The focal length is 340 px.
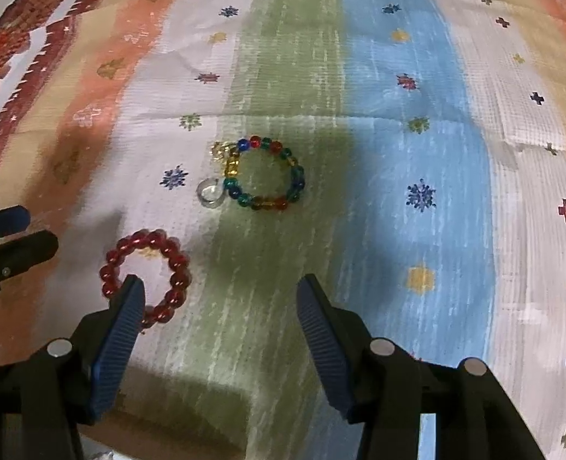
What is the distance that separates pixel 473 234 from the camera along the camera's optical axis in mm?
213

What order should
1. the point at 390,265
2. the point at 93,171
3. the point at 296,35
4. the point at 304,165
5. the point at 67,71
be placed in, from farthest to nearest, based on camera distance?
the point at 67,71, the point at 296,35, the point at 93,171, the point at 304,165, the point at 390,265

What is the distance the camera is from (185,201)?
0.250 metres

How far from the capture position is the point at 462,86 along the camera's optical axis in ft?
0.843

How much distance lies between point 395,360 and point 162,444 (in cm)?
15.2

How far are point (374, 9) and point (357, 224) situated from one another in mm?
258

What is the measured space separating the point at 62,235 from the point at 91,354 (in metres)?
0.230

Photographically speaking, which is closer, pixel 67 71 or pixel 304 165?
pixel 304 165

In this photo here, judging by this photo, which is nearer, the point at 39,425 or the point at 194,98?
the point at 39,425

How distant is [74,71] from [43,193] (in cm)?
18.9

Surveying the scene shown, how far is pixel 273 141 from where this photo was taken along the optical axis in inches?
10.23

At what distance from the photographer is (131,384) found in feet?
0.661

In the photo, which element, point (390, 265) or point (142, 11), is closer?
point (390, 265)

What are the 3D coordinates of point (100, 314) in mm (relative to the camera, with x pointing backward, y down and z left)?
(-87, 26, 53)

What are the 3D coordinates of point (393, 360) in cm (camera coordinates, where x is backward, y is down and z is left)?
(-7.8, 3.3, -2.9)

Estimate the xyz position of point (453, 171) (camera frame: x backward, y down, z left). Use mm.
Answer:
(-230, -41, -132)

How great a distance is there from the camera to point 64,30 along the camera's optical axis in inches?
15.37

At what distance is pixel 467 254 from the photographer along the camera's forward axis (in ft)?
0.686

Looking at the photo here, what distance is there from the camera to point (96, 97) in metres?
0.311

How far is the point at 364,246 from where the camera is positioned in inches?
8.74

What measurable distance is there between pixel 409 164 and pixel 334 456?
205 millimetres

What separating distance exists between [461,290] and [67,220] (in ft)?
1.046

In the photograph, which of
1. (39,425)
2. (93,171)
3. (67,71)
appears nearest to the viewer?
(39,425)
